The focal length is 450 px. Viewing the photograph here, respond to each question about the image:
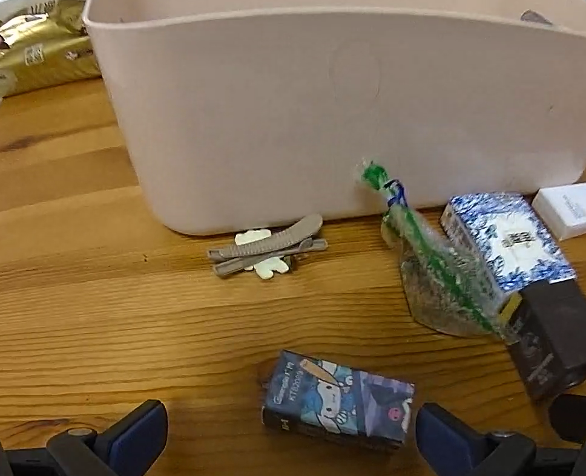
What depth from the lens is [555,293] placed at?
0.165 meters

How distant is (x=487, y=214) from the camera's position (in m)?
0.208

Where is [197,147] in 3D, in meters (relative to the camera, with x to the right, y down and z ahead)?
(-0.037, -0.036, 0.172)

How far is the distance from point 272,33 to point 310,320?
0.381 feet

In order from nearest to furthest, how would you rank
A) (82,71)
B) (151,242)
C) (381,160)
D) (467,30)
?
(467,30)
(381,160)
(151,242)
(82,71)

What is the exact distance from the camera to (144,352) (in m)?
0.179

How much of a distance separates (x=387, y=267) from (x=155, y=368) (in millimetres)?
115

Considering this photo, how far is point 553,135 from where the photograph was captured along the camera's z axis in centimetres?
20.1

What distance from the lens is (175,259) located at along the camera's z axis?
215mm

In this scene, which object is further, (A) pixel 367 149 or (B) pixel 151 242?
(B) pixel 151 242

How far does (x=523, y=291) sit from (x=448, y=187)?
0.069 metres

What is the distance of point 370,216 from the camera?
234 mm

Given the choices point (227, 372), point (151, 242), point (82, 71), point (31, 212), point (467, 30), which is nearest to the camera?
point (467, 30)

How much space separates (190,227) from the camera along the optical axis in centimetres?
20.8

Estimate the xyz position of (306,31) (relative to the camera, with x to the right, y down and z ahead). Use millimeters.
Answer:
(4, -69, 139)

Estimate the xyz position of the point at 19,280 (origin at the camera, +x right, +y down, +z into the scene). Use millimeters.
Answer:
(-144, 18, 207)

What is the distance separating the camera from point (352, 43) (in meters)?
0.145

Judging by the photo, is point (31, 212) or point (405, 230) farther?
point (31, 212)

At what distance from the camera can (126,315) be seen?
192mm

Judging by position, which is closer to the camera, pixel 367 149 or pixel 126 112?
pixel 126 112

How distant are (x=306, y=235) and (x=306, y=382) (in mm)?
79

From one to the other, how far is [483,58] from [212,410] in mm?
173

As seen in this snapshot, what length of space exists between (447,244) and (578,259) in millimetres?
114
